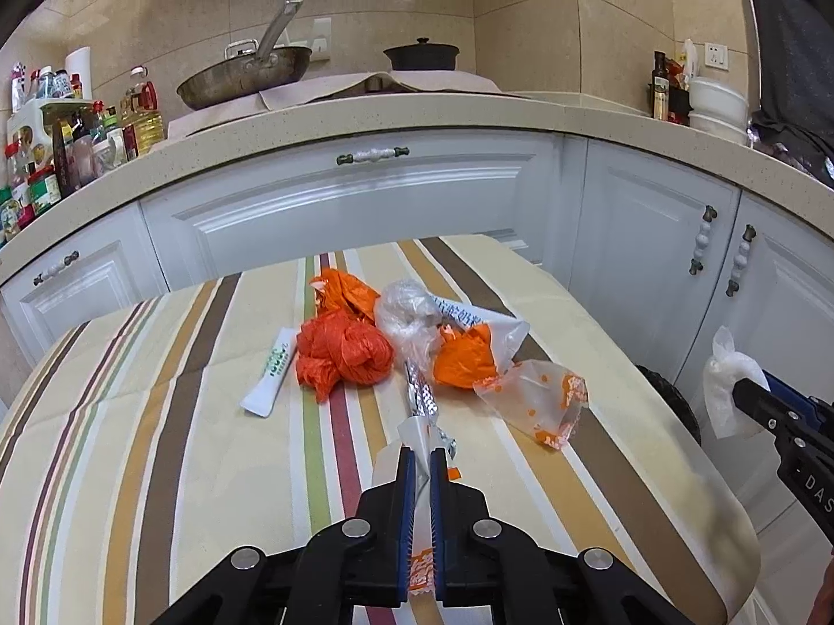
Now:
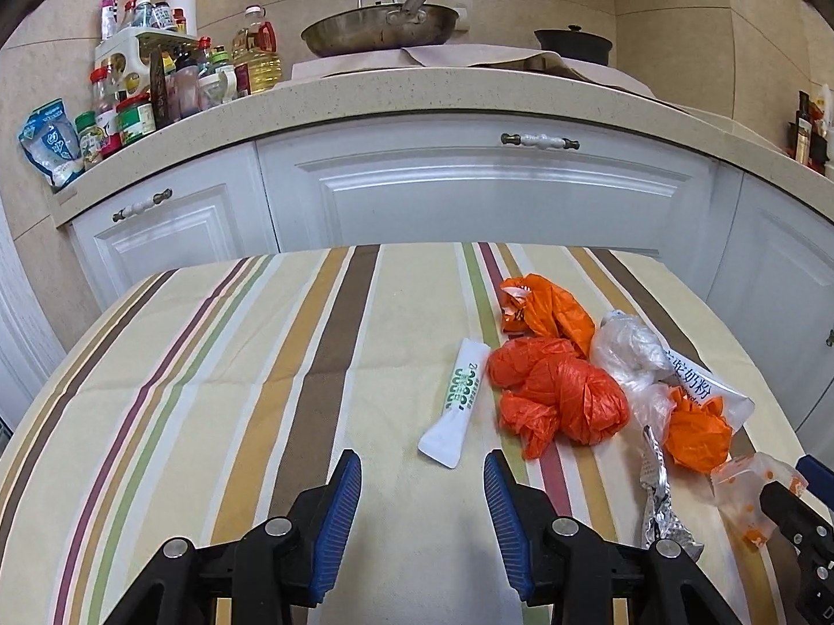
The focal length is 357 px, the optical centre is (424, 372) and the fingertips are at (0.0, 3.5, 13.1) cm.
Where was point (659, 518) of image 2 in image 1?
[402, 424]
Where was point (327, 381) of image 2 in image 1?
[191, 377]
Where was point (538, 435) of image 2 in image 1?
[317, 380]
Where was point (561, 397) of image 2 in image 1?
[329, 349]
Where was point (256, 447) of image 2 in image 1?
[145, 431]
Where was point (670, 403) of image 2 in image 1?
[437, 339]
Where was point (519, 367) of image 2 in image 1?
[309, 336]
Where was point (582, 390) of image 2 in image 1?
[340, 340]
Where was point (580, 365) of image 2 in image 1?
[342, 323]
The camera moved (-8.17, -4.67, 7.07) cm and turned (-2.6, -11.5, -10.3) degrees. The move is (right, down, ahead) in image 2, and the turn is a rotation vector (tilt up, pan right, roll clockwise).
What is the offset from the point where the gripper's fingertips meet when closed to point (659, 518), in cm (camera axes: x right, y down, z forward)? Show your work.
Match in image 1: (402, 424)
Lens distortion: too large to triangulate
Depth by eye: about 13.3 cm
Right of the camera: about 11.3 cm
Down from the camera: about 7.0 cm
From the fingertips = (right, down, depth) - fingertips = (11.3, 7.0, 13.3) - (0.0, 3.5, 13.1) = (11.3, 3.5, 0.2) cm
Would closing now pinch that exact spot? no
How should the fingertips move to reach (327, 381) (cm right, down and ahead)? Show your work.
Match in image 1: (191, 377)
Lens distortion: too large to triangulate
Depth by eye: about 23.6 cm
Right of the camera: about -6.6 cm
Down from the camera: about 0.6 cm
From the fingertips = (right, down, depth) - fingertips = (-6.6, 0.6, 23.6) - (0.0, 3.5, 13.1) = (-6.6, -2.9, 10.5) cm
Would closing now pinch that exact spot? no
